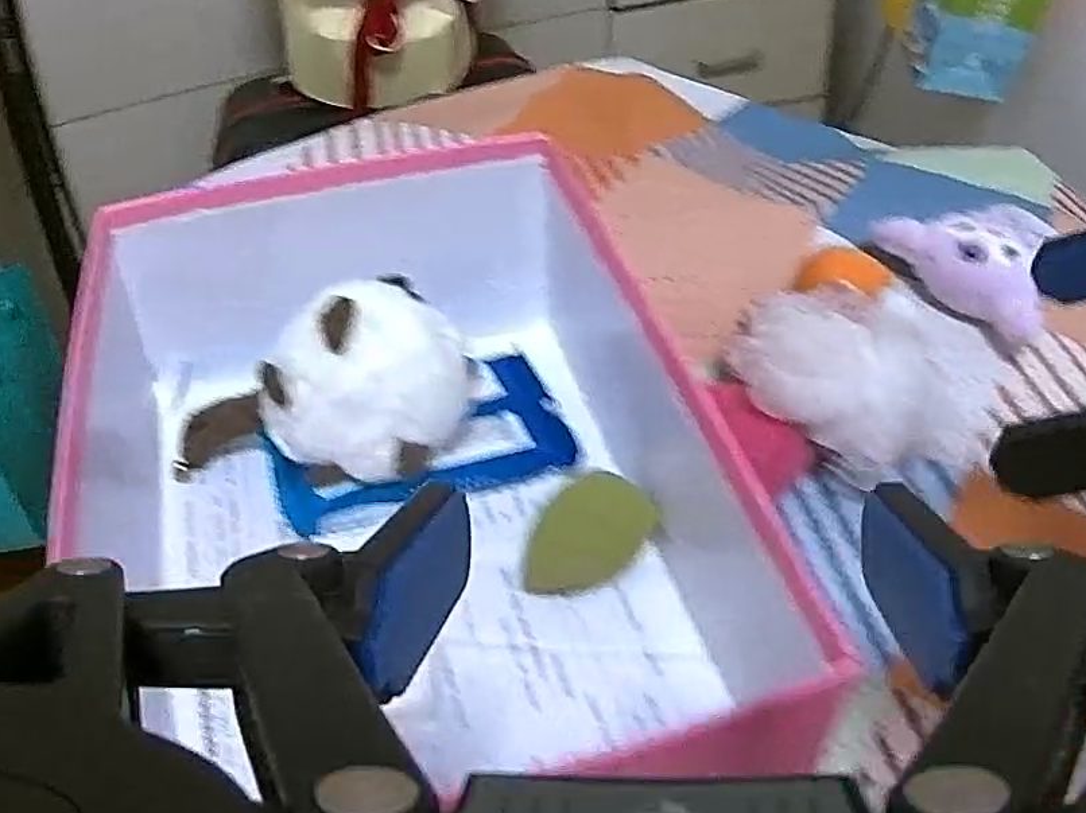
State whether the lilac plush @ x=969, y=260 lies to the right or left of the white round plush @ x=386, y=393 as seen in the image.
right
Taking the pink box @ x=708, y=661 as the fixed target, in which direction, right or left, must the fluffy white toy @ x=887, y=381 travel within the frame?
left
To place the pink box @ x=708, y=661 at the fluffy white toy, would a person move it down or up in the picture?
up
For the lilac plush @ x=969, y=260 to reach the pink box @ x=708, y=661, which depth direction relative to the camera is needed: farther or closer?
closer
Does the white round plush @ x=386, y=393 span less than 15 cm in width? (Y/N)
Y
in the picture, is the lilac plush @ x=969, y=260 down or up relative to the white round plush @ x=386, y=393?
up
